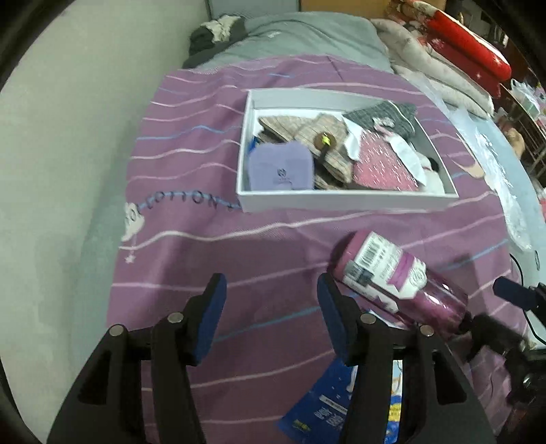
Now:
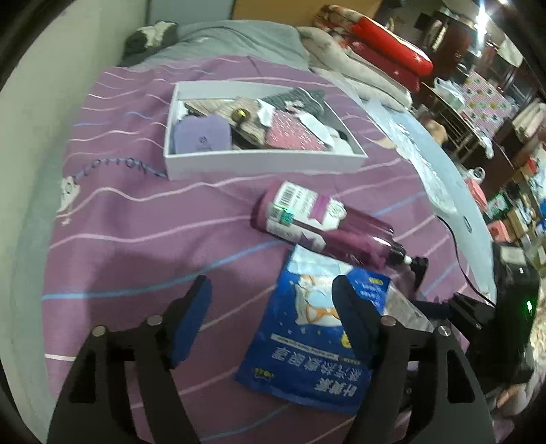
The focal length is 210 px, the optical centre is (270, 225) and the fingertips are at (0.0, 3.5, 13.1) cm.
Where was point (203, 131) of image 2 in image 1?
[282, 162]
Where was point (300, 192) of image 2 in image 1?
[383, 250]
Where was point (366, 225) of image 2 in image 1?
[443, 293]
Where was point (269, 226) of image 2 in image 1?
[346, 281]
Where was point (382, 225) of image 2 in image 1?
[458, 293]
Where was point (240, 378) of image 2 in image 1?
[280, 425]
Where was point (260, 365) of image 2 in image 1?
[301, 419]
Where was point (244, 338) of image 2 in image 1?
[296, 393]
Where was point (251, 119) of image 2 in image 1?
[337, 147]
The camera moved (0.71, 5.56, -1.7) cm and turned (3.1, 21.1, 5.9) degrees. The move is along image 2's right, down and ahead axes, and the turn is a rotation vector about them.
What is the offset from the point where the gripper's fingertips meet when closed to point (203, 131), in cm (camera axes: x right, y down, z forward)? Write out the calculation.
Same point in image 1: (282, 162)
Lens distortion: too large to triangulate
Estimated depth ≈ 20.6 cm
Right of the camera ≈ -7.4 cm
Down from the camera ≈ -10.3 cm
From the fingertips = (right, down, depth) - fingertips = (-7.4, -10.3, 20.6) - (0.0, 3.5, 13.1) = (-7.4, -13.8, 7.5) cm
Between the fingers? no
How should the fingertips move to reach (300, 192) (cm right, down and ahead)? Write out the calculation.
Same point in image 1: (383, 250)
Lens distortion: large, but it mostly cancels out here
With the camera's turn undone = (383, 250) rotated by (-3.1, -21.1, -5.9) degrees = (299, 251)
Shift in y = 251 - 192 = 59 px
Pixels from centre = 251 - 225 = 26 px
Depth = (focal length · move down - pixels from centre · move ahead) / shift = (210 · 5.56 - 26 · (-1.7)) / 59 = (1167.6 - (-44.2)) / 59 = 1211.8 / 59 = 20.5 cm
Right of the camera = (x - centre x) · depth / focal length = (300 - 270) · 20.5 / 210 = 2.9 cm
Down from the camera = (y - centre y) · depth / focal length = (192 - 225) · 20.5 / 210 = -3.2 cm
From the fingertips = (right, down, depth) - fingertips = (2.9, -3.2, 20.5) - (0.0, 3.5, 13.1) = (2.9, -6.7, 7.4) cm
Between the fingers? no
